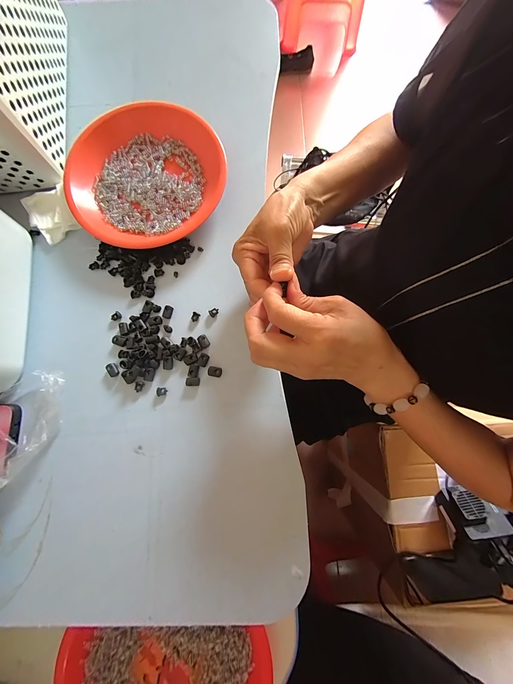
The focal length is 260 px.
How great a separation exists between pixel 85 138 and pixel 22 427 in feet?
1.167

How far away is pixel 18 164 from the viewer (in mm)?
297

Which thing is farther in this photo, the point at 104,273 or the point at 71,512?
the point at 104,273

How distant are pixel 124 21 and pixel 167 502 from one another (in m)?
0.659

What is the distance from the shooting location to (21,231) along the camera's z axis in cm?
31.1

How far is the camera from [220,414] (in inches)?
11.30

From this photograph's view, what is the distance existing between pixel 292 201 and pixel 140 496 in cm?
33.1

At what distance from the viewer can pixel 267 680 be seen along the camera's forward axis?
274mm

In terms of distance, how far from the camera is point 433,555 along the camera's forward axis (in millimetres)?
466

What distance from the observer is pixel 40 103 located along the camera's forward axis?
303 millimetres

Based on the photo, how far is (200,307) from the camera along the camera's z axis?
12.29 inches

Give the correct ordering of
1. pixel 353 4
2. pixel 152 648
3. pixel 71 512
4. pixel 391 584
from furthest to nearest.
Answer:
pixel 353 4 → pixel 391 584 → pixel 152 648 → pixel 71 512

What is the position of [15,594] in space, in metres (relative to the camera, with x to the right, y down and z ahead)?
(-0.235, 0.246, 0.253)

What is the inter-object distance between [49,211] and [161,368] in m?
0.253

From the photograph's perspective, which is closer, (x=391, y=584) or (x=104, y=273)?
(x=104, y=273)

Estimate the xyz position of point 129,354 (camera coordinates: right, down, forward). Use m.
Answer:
(-0.148, 0.014, 0.303)

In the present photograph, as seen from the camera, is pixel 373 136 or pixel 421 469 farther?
pixel 421 469

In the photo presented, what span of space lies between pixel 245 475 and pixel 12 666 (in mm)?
359

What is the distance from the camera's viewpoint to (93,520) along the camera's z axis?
10.44 inches

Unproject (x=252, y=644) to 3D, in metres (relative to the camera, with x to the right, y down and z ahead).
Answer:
(-0.005, 0.336, 0.288)

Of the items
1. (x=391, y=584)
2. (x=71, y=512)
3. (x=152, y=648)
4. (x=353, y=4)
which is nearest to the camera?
(x=71, y=512)

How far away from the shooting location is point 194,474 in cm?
27.2

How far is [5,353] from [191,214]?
26.3cm
